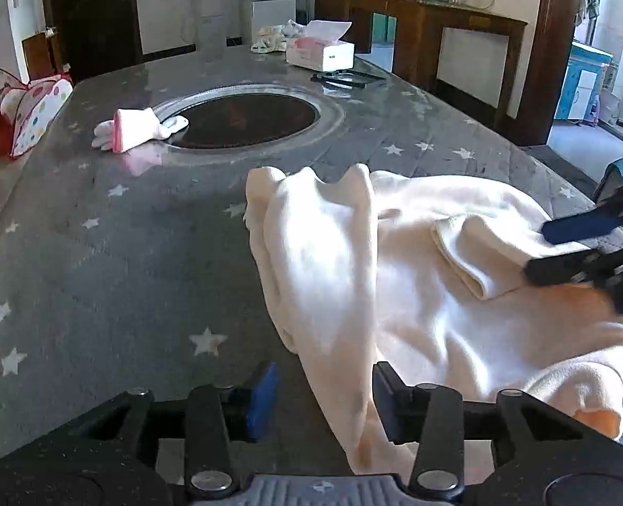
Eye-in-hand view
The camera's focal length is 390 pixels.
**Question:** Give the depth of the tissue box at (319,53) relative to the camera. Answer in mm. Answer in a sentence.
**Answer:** Its depth is about 684 mm.

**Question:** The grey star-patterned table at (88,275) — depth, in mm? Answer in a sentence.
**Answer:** I'd say 286 mm.

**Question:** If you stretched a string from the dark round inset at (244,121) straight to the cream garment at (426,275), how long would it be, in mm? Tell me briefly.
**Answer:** Just about 372 mm.

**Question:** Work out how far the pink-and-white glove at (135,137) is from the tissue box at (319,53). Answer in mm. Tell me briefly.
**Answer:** About 407 mm.

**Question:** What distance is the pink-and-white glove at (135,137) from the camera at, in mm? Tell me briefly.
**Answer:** Roughly 460 mm from the viewpoint.

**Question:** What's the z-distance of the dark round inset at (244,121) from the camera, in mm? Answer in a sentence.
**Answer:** I'd say 525 mm.

